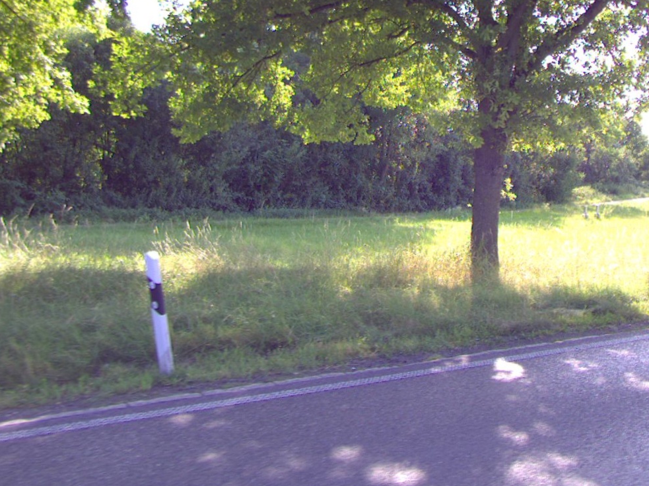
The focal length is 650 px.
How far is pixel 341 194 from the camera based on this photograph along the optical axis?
121 ft

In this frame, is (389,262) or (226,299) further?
(389,262)

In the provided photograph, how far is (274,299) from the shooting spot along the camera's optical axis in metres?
7.79

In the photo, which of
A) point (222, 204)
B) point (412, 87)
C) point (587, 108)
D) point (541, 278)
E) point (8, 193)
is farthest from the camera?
point (222, 204)

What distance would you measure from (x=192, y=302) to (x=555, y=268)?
23.3 ft

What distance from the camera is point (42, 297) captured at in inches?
326

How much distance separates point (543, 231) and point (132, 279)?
21.8m

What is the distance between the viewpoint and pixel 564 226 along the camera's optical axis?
30.4 metres

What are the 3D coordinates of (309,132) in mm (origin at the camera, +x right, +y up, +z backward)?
(-385, 2779, -16757)

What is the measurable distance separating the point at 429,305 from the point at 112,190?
21.9 metres

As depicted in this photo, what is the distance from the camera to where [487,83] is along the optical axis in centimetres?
1092

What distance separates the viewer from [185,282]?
29.8 feet

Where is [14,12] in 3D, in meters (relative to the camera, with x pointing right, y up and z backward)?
(-5.15, 3.70, -10.89)

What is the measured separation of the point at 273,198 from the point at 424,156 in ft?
44.6

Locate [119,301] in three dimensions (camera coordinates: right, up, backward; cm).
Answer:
(-246, -67, -810)

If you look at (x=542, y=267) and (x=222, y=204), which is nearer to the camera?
(x=542, y=267)

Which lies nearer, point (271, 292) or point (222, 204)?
point (271, 292)

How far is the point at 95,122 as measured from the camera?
2719 cm

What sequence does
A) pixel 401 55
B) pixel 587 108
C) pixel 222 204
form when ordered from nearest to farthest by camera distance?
1. pixel 587 108
2. pixel 401 55
3. pixel 222 204

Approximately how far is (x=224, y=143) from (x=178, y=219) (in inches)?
323

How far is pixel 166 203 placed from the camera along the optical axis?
28.7 meters

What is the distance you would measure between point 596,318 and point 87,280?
21.0 ft

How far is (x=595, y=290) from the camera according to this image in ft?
31.3
